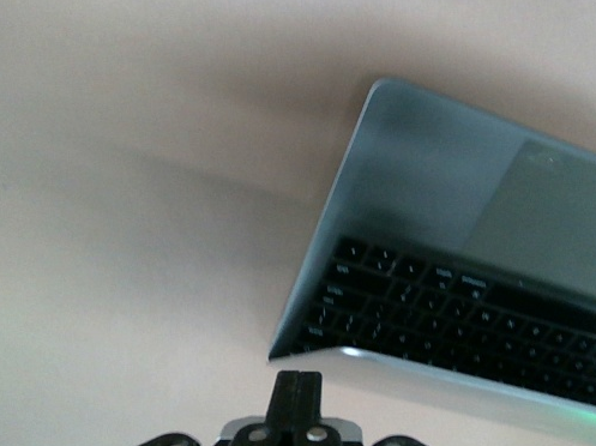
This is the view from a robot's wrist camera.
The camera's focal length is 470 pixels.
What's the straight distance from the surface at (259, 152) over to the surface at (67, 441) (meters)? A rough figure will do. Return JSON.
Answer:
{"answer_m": 0.31}
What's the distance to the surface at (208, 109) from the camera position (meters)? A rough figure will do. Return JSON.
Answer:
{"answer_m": 0.24}
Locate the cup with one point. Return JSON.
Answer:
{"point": null}
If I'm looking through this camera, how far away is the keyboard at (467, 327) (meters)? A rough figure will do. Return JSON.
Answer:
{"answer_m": 0.30}
